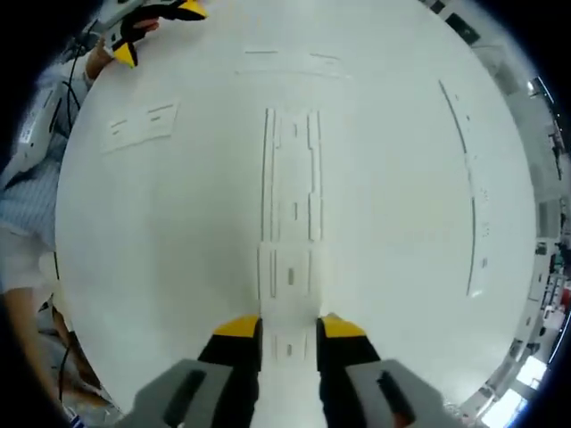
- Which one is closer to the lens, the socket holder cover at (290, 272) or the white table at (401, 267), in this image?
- The socket holder cover
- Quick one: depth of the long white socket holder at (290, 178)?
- About 0.128 m
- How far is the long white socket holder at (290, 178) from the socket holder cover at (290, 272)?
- About 0.063 m
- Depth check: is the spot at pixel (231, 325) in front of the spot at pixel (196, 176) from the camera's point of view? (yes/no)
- Yes
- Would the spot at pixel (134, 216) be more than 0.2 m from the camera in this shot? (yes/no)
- No
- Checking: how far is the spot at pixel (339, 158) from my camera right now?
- About 0.131 m
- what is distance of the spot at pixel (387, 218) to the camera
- About 0.133 m
